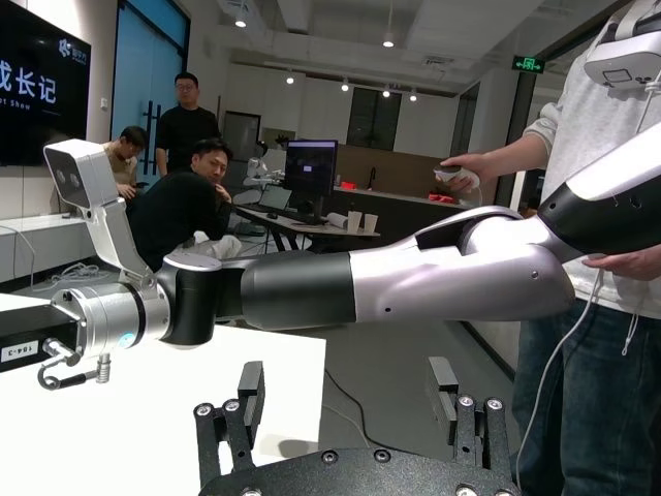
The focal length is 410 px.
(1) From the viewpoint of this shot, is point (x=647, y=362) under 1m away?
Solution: yes
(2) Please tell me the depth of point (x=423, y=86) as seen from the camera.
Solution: 5910mm
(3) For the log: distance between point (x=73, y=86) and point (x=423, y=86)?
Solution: 4555mm
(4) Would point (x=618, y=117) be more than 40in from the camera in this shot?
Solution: no
